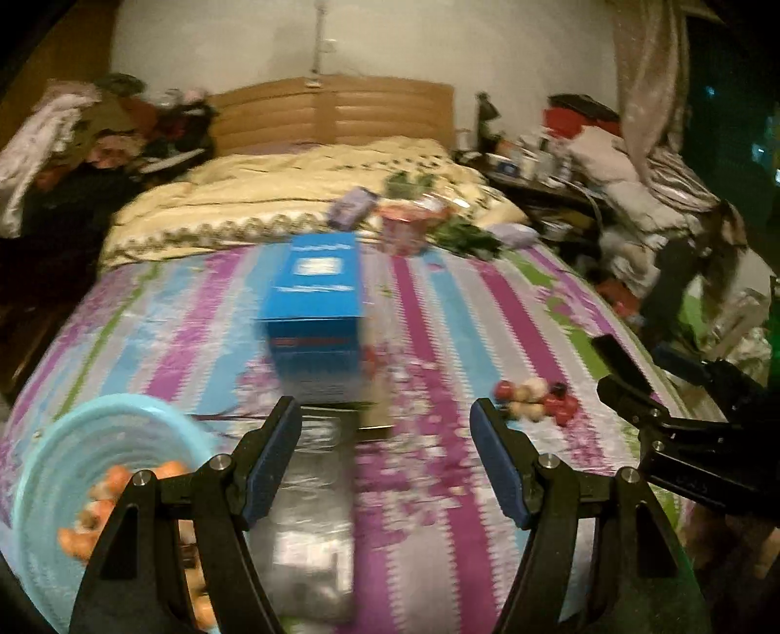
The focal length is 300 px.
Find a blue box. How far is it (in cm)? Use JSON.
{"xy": [312, 309], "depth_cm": 22.5}
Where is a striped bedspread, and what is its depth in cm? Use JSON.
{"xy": [171, 331], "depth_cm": 46.2}
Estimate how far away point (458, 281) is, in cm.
62.4
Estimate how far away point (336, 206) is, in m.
0.728
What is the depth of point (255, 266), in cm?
64.0
